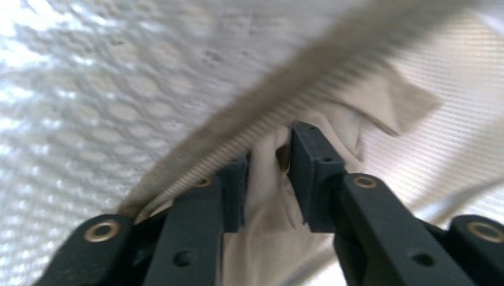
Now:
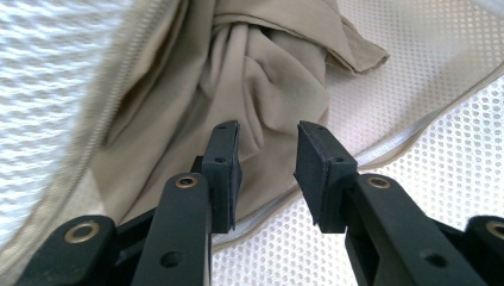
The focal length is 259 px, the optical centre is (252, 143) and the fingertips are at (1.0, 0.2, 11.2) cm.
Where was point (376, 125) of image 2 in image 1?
[410, 187]
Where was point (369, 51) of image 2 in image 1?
[414, 100]
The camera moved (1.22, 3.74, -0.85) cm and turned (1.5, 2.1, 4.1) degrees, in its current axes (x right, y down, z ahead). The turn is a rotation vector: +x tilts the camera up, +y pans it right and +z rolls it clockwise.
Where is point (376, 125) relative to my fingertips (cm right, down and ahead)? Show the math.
Match in image 1: (410, 187)
Lens distortion: small
Without the rotation = (410, 187) rotated by (-1.5, -2.1, -4.1) degrees = (401, 182)
Parallax in y = 182 - 125 = 57 px
Pixels from centre = 182 - 143 = 39 px
Depth = (focal length * move down - pixels from centre * move ahead) / parallax = (259 * 3.74 - 39 * (-0.85)) / 57 = (968.66 - (-33.15)) / 57 = 1001.81 / 57 = 17.6 cm
Right of the camera = (x - centre x) * depth / focal length = (376 - 252) * 17.6 / 259 = 8.4 cm
Down from the camera = (y - centre y) * depth / focal length = (125 - 143) * 17.6 / 259 = -1.2 cm
Offset = (right, down, depth) - fingertips = (8.4, -1.2, 17.6) - (1.0, 0.2, 11.2) = (7.4, -1.4, 6.4) cm
If I closed now, would that point be between the fingertips? no
